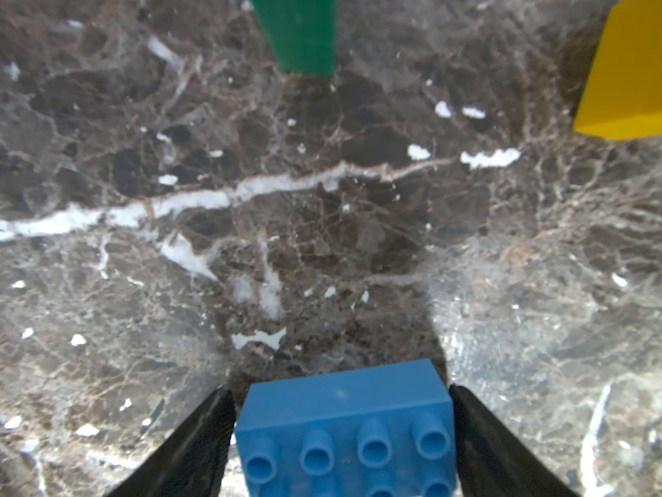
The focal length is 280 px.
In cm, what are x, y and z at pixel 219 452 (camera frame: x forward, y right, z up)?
(8.7, -3.4, -5.8)

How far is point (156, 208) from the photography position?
8.7 centimetres

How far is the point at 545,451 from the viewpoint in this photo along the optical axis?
10.6 cm

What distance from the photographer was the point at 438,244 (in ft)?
0.294

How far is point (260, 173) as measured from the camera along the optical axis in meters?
0.085

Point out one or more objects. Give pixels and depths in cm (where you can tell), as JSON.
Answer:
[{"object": "blue brick", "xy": [345, 430], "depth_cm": 7.9}, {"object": "dark green brick", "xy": [297, 38]}]

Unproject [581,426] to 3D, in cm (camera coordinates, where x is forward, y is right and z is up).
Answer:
(10.4, 9.3, -6.2)

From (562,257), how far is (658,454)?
3.45 inches

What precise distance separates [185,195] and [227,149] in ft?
0.062

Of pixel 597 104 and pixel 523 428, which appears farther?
pixel 523 428

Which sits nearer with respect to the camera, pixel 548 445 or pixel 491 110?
pixel 491 110

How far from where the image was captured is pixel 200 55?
7.8 cm

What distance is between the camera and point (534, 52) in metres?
0.078

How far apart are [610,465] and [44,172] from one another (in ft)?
0.723

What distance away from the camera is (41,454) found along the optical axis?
0.350 ft

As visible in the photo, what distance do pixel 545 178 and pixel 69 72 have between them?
14.5 centimetres

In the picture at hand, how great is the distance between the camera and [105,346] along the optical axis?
9.7cm

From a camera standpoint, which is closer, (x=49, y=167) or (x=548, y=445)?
(x=49, y=167)
